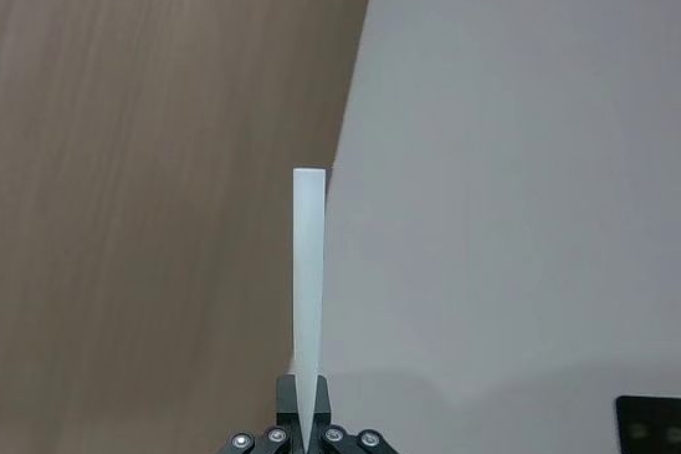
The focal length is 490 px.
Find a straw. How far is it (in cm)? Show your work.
Position in the image: (308, 294)
Opposite edges: (307, 453), (310, 168)
Size in pixels = √((310 − 307)² + (453 − 168)²) = 285 px
Actual size ≈ 8.8 cm
Distance from the camera = focal length × actual size ÷ size in pixels = 490 × 8.8 ÷ 285 = 15.1 cm
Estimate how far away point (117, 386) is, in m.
0.47
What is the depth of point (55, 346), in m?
0.39
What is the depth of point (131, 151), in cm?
40.9
